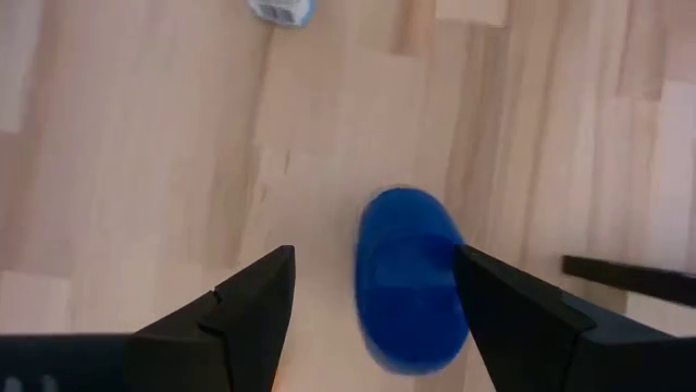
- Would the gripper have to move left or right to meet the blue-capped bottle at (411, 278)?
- Right, that's it.
